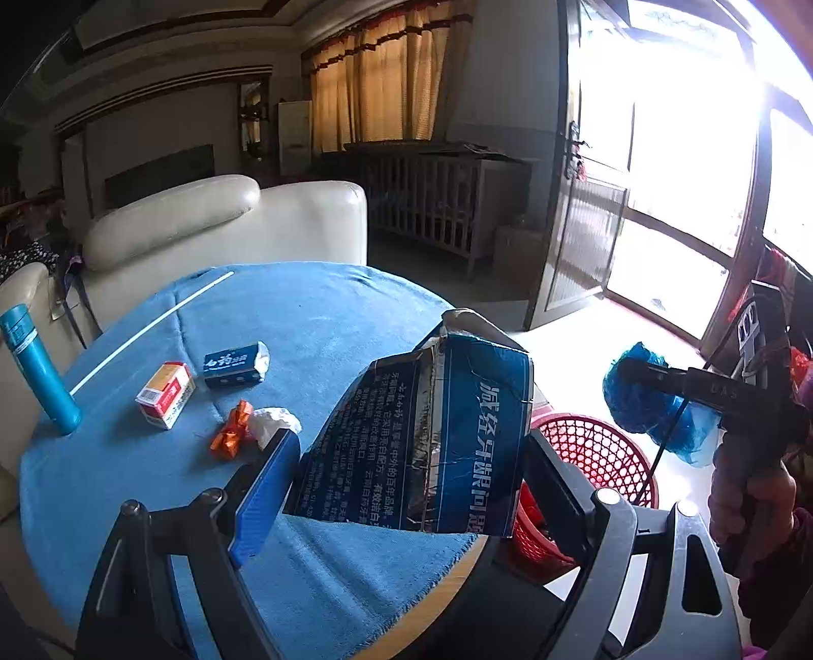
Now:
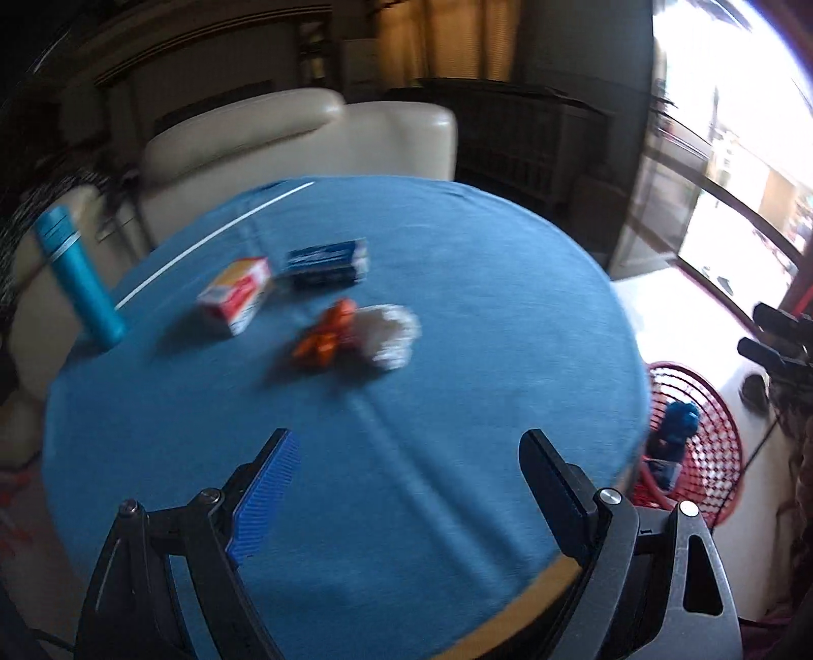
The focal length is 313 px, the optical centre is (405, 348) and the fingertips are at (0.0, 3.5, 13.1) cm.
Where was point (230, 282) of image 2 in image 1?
[159, 385]
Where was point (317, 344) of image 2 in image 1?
[224, 440]
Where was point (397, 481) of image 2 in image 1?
[286, 543]
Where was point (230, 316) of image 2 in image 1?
[161, 414]
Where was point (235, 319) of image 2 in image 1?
[164, 416]
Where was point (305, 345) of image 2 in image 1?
[217, 439]
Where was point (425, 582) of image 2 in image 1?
[311, 618]
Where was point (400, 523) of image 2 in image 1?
[290, 574]
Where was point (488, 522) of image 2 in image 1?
[358, 573]
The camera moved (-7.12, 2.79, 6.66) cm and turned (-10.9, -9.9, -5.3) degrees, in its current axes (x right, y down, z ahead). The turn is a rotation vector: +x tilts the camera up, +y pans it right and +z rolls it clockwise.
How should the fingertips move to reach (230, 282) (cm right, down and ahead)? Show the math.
In image 1: (159, 385)
Lens distortion: too large to triangulate
Estimated depth ≈ 29.2 cm
Right of the camera ≈ -18.8 cm
Down from the camera ≈ -7.1 cm
From the fingertips = (right, down, depth) - fingertips = (-18.8, -7.1, 29.2) - (0.0, 3.5, 13.1) = (-18.8, -10.6, 16.1) cm
Between the fingers? no
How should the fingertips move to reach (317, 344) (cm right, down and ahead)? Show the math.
In image 1: (224, 440)
Lens distortion: too large to triangulate
Estimated depth ≈ 26.0 cm
Right of the camera ≈ -7.6 cm
Down from the camera ≈ -0.4 cm
From the fingertips = (right, down, depth) - fingertips = (-7.6, -0.4, 26.0) - (0.0, 3.5, 13.1) = (-7.6, -3.9, 12.9) cm
Between the fingers? no
